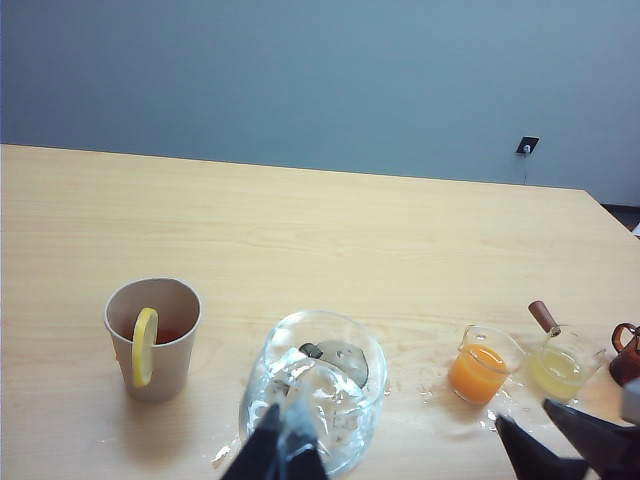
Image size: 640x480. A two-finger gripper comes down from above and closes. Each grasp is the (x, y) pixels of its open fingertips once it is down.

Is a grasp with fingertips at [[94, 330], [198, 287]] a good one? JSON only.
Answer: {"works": true}

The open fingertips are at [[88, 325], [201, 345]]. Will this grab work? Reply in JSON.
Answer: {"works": true}

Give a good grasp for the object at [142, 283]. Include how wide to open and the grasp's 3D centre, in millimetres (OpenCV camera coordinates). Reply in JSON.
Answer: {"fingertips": [[91, 324], [213, 314]], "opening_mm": 90, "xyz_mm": [-138, 62, 363]}

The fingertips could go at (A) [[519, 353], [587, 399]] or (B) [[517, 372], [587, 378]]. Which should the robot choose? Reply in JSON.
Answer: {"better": "A", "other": "finger_hits_object"}

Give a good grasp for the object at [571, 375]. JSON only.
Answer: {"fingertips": [[527, 367], [598, 377]]}

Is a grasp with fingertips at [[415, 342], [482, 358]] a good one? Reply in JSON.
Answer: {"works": false, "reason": "finger_hits_object"}

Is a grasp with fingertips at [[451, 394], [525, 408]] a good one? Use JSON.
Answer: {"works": false, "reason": "slips"}

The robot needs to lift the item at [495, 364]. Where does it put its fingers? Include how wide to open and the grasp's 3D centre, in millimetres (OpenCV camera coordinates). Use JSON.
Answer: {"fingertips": [[445, 353], [507, 397]], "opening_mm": 74, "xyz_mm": [156, 142, 483]}

